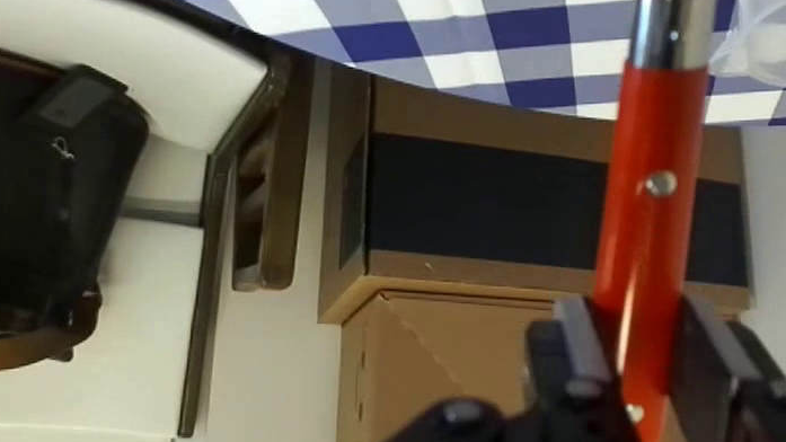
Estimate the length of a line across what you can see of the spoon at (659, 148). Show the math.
True size ≈ 1.5 cm
Edges: (612, 142), (698, 154)
Apparent size = √((698 - 612)² + (154 - 142)²) = 87 px
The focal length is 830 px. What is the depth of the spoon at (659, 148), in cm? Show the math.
Depth = focal length · true size / apparent size = 830 · 1.5 / 87 = 14.3 cm
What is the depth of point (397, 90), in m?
1.030
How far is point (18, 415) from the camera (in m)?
1.113
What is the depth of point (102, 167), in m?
1.004
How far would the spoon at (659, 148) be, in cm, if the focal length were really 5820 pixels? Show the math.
Depth = focal length · true size / apparent size = 5820 · 1.5 / 87 = 100.3 cm
